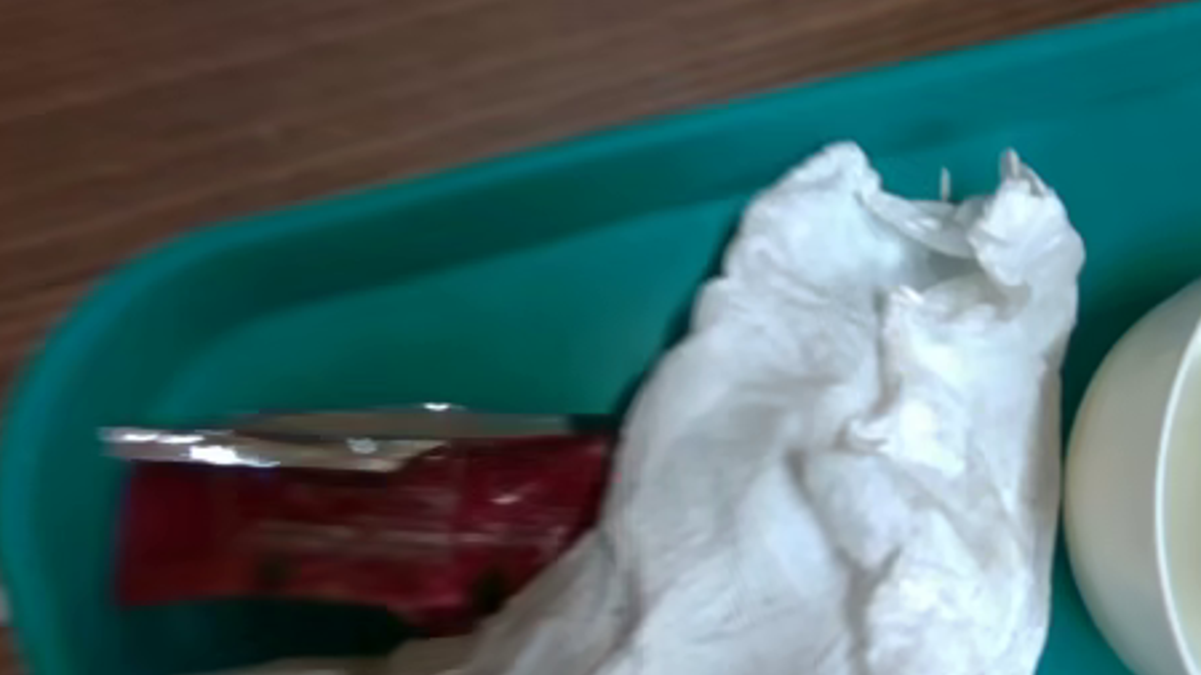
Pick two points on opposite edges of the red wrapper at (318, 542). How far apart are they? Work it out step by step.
True size ≈ 7.0 cm
Edges: (119, 551), (583, 531)
Size in the image = √((583 − 119)² + (551 − 531)²) = 464 px
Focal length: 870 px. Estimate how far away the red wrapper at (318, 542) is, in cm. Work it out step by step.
Distance = focal length × true size / size in the image = 870 × 7.0 / 464 = 13.1 cm
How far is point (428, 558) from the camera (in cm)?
13.8
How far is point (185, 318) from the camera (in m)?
0.152
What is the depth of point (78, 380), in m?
0.143
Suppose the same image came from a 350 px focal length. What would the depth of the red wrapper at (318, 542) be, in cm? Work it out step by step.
Distance = focal length × true size / size in the image = 350 × 7.0 / 464 = 5.3 cm
